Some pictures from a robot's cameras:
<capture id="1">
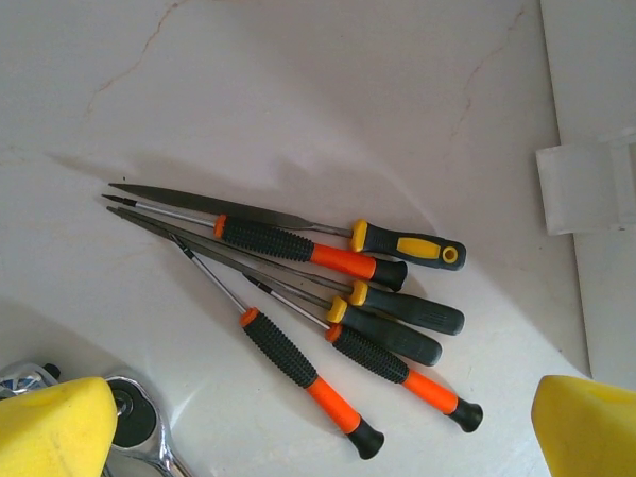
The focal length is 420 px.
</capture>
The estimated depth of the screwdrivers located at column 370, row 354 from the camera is 20.2 centimetres.
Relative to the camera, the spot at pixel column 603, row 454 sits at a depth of 7.2 centimetres.
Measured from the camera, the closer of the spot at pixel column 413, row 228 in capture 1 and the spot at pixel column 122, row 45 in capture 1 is the spot at pixel column 122, row 45 in capture 1.
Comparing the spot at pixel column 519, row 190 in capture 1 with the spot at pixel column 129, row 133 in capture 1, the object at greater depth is the spot at pixel column 519, row 190 in capture 1.
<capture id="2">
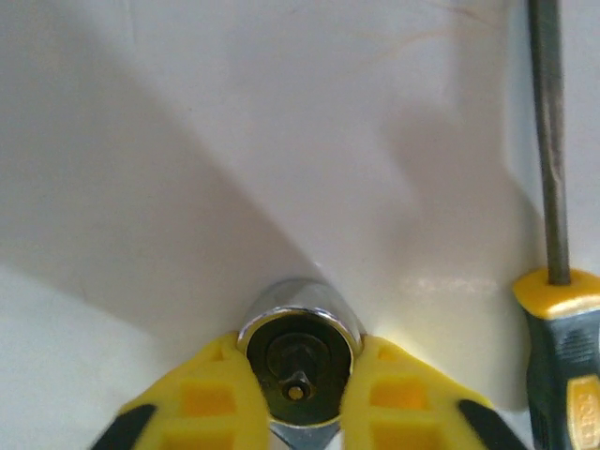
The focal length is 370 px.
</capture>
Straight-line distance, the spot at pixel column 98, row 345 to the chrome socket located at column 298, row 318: 5.3 centimetres.
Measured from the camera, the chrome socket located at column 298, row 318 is 7.7 centimetres away.
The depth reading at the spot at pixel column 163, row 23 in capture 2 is 6.4 centimetres.
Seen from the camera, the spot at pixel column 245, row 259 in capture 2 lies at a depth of 8.2 centimetres.
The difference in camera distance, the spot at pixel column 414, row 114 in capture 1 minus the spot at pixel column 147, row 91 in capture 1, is 3.1 centimetres.
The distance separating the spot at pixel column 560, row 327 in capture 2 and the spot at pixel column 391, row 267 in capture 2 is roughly 3.8 centimetres.
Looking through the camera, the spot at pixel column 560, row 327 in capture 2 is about 7.8 centimetres away.
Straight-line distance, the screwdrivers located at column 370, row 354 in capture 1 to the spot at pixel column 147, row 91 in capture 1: 16.2 centimetres.
